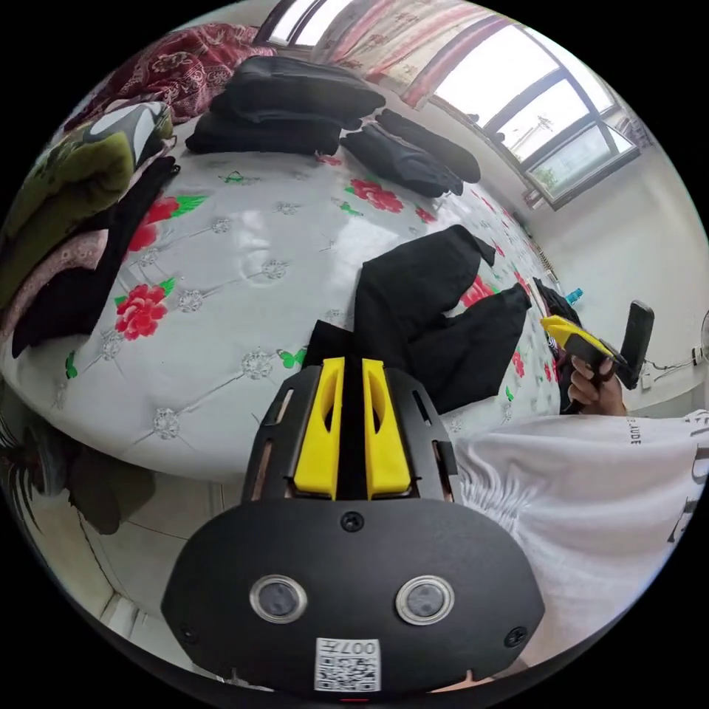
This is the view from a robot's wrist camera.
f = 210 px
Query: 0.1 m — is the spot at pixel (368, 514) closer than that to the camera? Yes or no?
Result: Yes.
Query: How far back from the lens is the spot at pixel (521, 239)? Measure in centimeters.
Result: I'd say 105.5 cm.
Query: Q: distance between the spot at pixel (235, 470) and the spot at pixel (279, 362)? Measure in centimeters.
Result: approx 11.7 cm
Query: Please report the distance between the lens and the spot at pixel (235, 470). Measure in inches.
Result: 6.3 in or so.
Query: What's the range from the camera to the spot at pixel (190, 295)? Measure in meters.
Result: Its depth is about 0.186 m.
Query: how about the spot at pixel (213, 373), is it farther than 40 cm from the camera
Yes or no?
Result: No.
